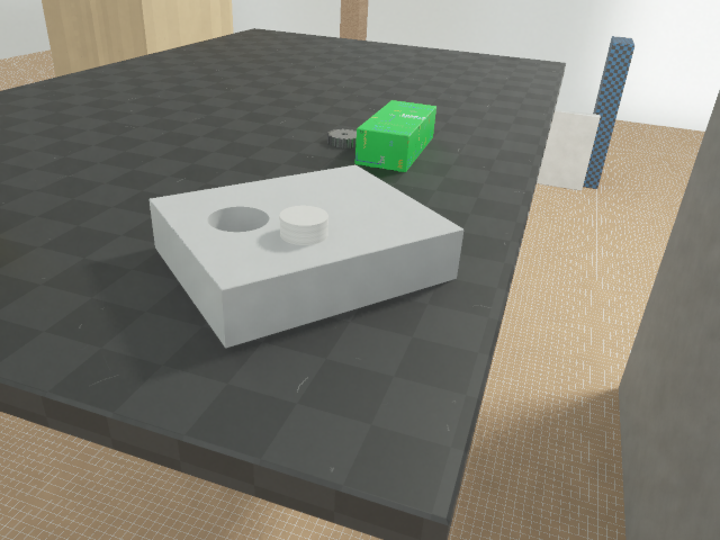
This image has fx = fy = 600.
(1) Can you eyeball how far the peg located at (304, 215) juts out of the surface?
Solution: Around 0.016 m.
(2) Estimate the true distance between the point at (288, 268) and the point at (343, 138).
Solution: Around 0.410 m.
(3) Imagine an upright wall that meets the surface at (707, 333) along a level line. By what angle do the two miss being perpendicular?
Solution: Around 90 degrees.
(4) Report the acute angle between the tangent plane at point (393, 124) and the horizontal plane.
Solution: Around 0 degrees.
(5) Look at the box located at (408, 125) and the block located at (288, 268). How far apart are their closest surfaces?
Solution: Around 0.124 m.
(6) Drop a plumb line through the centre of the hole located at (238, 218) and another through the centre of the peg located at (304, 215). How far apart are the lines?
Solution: Around 0.058 m.
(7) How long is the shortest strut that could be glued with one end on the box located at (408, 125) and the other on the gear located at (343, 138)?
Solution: Around 0.017 m.
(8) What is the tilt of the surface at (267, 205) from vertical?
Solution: Around 89 degrees.
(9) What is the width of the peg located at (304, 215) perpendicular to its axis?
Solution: Around 0.036 m.
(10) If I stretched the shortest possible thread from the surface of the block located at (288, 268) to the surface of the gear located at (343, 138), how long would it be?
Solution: Around 0.190 m.
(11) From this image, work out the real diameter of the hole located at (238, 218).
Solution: Around 0.048 m.
